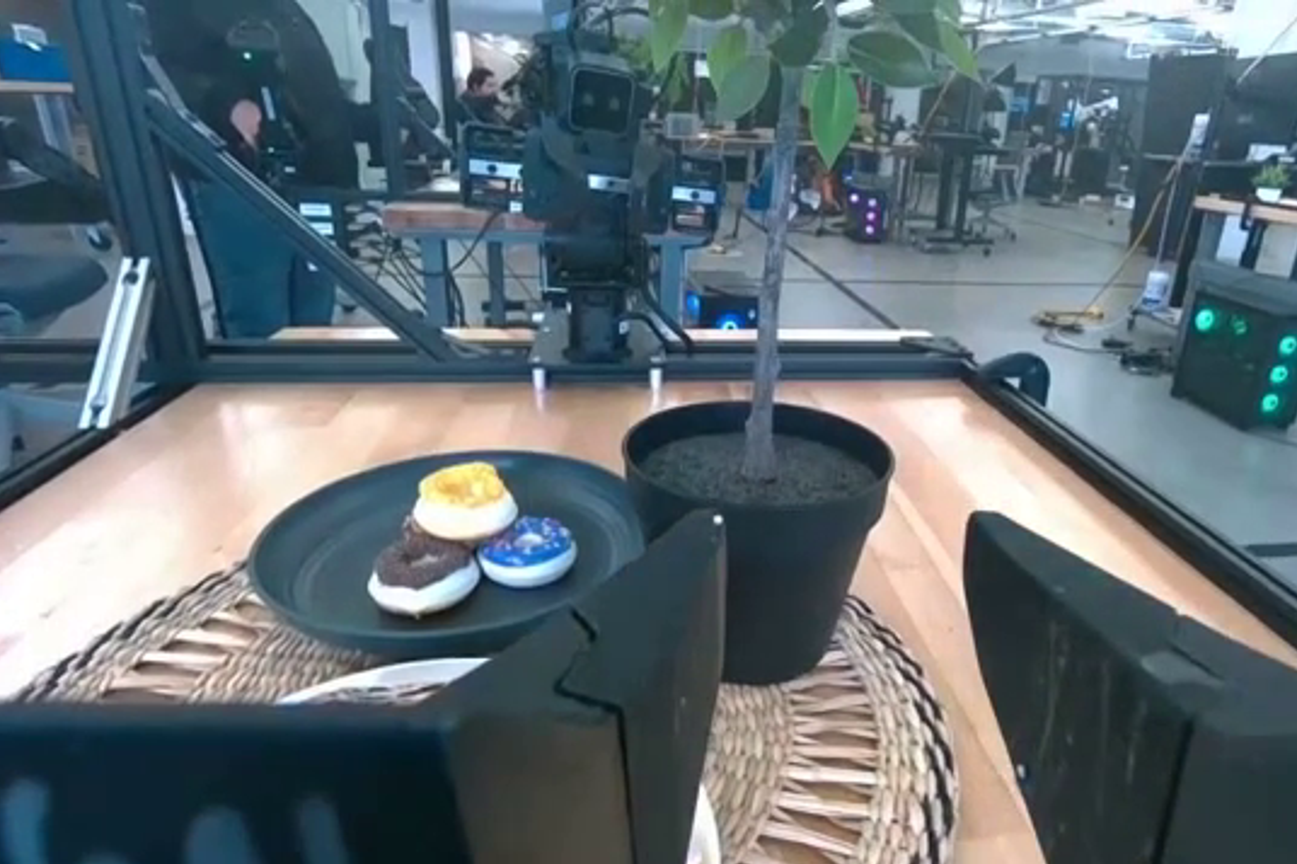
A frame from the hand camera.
Which half of the photo would a careless crop have to discard to lose the dark brown donut at (417, 560), left or right?

Left

Sweeping your eyes across from the right edge, would the dark brown donut at (417, 560) be seen after or before the midpoint?

After

